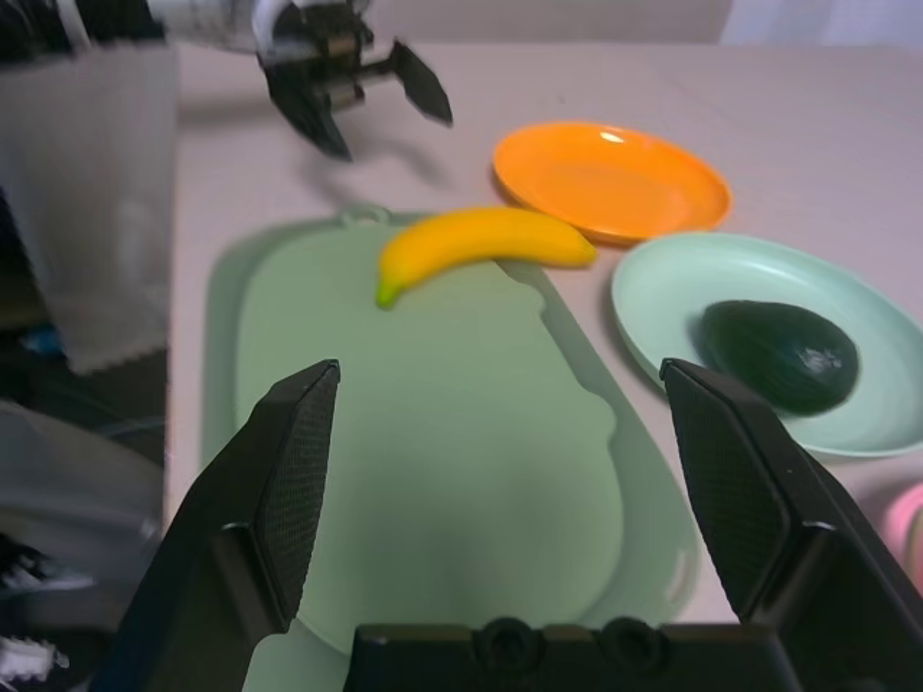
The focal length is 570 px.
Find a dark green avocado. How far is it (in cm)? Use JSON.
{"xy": [789, 353], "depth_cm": 28.1}
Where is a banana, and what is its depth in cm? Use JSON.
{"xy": [466, 237], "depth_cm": 37.0}
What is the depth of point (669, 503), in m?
0.261
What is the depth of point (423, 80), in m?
0.381
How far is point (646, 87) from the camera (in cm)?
68.9
